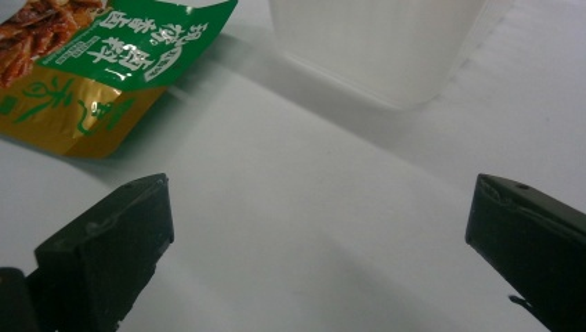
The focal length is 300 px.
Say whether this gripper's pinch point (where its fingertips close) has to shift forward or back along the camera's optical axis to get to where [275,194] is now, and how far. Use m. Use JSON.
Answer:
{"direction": "forward", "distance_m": 0.054}

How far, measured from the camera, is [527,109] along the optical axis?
19.2 centimetres

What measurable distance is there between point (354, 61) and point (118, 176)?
0.535 ft

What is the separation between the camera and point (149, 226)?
75mm

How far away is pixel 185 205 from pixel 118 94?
0.104 m

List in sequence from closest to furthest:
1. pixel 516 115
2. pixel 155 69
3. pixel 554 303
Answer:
pixel 554 303 < pixel 516 115 < pixel 155 69

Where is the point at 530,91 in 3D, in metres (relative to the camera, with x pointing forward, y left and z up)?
(0.201, -0.160, 0.050)

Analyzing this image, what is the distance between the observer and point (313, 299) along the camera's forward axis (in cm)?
13.5

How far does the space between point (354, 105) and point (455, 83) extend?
0.075 metres

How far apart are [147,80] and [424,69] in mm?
179

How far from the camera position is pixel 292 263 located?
0.145 metres

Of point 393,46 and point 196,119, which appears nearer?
point 393,46

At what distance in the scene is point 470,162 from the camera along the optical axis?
17.2cm

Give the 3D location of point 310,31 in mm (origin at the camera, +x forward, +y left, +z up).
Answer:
(203, -12, 91)

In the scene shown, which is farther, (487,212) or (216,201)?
(216,201)

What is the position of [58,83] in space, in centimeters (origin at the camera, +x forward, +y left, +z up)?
(21.3, 16.7, 5.9)

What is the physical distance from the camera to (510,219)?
0.238 ft

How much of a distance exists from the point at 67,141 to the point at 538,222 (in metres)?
0.236

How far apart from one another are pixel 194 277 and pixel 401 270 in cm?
9.8

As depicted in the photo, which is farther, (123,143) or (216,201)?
(123,143)

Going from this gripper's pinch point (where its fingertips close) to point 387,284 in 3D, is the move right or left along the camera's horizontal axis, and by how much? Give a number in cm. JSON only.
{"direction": "right", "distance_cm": 3.5}

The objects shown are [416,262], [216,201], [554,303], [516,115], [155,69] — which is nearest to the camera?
[554,303]

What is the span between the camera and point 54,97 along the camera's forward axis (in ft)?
0.684

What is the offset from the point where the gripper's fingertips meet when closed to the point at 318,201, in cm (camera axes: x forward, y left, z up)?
(5.0, -0.5, -1.3)

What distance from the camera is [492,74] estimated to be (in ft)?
0.698

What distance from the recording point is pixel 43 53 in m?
0.232

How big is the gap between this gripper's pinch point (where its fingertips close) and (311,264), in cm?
5.2
